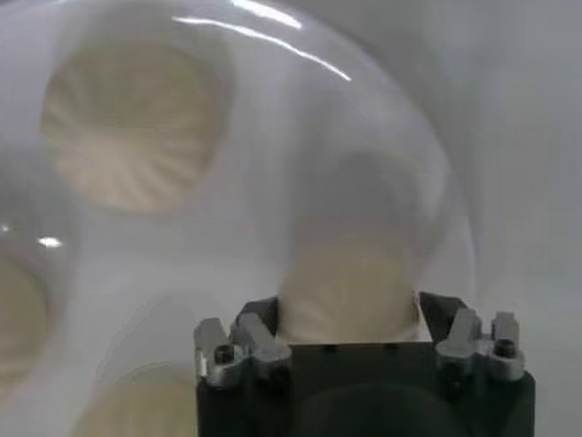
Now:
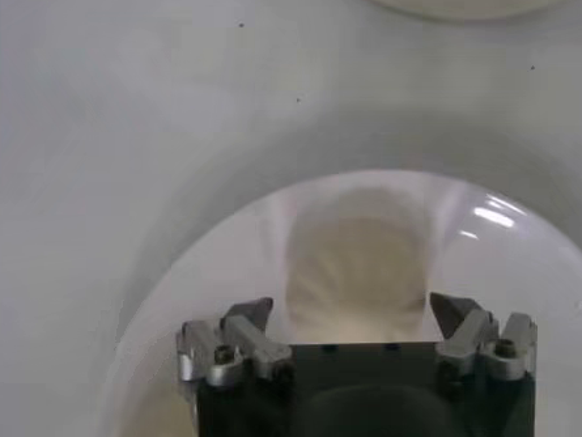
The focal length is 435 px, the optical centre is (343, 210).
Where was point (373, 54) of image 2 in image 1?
out of view
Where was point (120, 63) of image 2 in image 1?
out of view
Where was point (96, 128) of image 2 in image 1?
out of view
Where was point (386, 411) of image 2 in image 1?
on the gripper
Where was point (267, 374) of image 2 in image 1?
on the gripper
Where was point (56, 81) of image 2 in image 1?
out of view
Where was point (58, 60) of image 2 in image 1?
out of view
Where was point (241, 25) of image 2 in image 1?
out of view
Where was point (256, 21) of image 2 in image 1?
out of view
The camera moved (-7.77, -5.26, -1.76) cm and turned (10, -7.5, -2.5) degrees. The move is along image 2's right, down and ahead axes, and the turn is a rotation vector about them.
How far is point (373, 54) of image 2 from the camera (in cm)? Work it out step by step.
In image 1: out of view, so can't triangulate
Depth by eye: about 27.6 cm
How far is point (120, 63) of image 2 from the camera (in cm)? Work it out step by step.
In image 1: out of view, so can't triangulate
Depth by eye: about 26.8 cm
